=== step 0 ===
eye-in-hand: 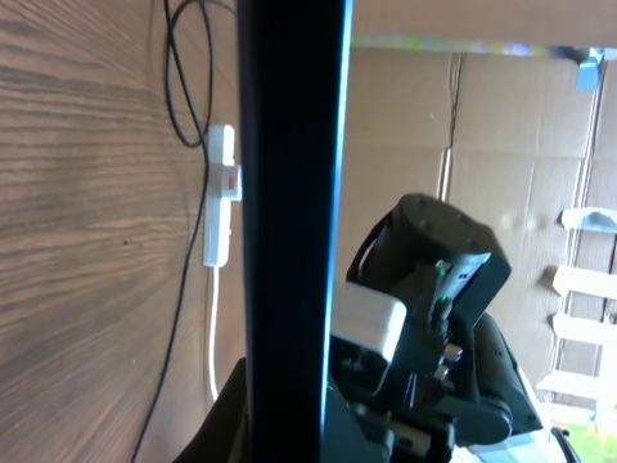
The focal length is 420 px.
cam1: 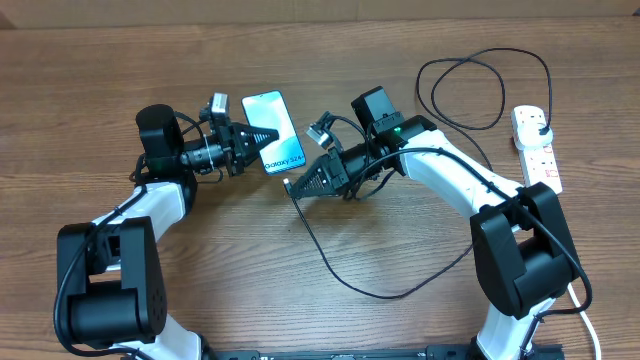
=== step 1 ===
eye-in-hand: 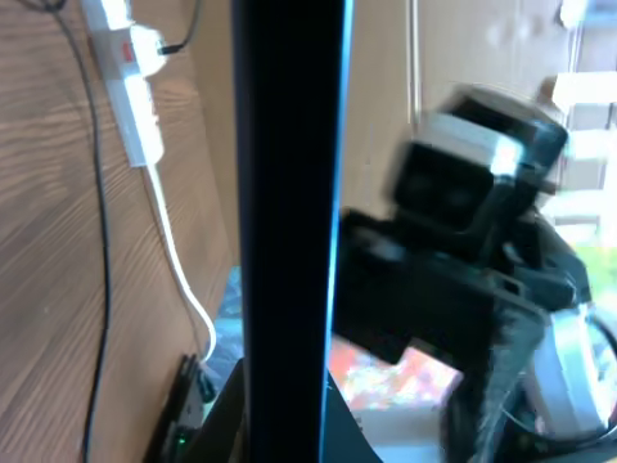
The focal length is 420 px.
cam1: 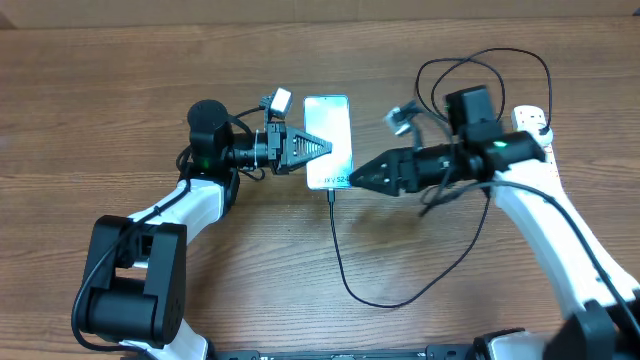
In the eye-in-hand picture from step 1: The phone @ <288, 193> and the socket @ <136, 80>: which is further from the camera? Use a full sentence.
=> Of the pair the phone @ <288, 193> and the socket @ <136, 80>, the one farther out is the socket.
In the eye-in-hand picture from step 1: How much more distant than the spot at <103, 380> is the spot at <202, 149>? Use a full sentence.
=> Relative to the camera, the spot at <202, 149> is deeper than the spot at <103, 380> by 440 mm.
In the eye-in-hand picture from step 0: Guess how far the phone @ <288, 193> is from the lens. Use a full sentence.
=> Looking through the camera, the phone @ <288, 193> is about 48 mm away.
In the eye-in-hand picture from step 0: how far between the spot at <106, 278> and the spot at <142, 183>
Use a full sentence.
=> The spot at <106, 278> and the spot at <142, 183> sit about 99 mm from each other.
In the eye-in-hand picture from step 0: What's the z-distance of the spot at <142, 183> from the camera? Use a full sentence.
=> In camera coordinates, the spot at <142, 183> has a depth of 387 mm.
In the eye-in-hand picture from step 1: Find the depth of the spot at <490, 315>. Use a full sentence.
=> Relative to the camera, the spot at <490, 315> sits at a depth of 199 mm.
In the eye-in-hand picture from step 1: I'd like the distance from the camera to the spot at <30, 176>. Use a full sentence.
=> Seen from the camera, the spot at <30, 176> lies at a depth of 315 mm.
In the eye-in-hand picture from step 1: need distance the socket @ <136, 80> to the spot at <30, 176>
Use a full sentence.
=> In the real scene, the socket @ <136, 80> and the spot at <30, 176> are separated by 205 mm, point to point.
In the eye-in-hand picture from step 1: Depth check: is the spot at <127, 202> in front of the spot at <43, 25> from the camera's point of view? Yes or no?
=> no
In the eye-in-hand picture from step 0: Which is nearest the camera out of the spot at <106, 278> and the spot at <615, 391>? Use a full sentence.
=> Depth-wise, of the spot at <106, 278> and the spot at <615, 391>, the nearer is the spot at <106, 278>.
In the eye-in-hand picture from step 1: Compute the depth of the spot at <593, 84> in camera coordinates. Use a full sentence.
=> The z-distance from the camera to the spot at <593, 84> is 847 mm.
